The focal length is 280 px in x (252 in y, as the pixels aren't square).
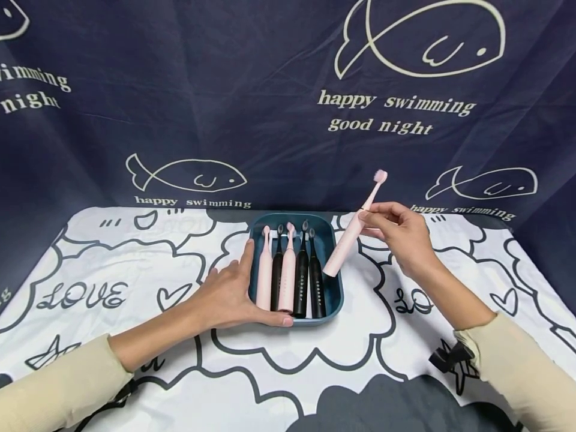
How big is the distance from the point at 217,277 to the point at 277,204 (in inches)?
10.35

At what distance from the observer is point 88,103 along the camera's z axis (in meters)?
0.452

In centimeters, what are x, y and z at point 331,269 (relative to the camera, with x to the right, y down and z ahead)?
(7.3, 10.0, 47.5)

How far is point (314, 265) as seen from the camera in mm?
543

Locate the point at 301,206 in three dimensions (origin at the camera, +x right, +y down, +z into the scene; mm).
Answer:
(32, -26, 665)

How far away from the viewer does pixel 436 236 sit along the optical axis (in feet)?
2.092

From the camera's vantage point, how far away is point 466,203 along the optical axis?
0.669 m

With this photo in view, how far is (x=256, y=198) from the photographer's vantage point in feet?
2.100

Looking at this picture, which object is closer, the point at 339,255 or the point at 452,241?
the point at 339,255

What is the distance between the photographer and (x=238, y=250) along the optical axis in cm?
58.8

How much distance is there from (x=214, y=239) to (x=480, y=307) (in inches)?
18.77

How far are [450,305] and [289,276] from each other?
24.5 cm

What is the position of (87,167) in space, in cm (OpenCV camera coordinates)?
(-40.1, -10.7, 56.7)

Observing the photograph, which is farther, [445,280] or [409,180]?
[409,180]

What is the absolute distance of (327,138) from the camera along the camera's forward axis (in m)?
0.510

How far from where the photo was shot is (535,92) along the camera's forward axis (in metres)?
0.444

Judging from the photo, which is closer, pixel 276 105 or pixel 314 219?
pixel 276 105

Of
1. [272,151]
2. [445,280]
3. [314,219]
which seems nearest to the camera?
[445,280]

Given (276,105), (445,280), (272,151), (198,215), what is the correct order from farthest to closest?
(198,215), (272,151), (276,105), (445,280)

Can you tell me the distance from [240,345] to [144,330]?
155 mm

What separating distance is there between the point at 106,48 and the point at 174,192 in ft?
1.016

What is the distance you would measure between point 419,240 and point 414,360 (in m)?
0.223

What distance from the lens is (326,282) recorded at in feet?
1.713
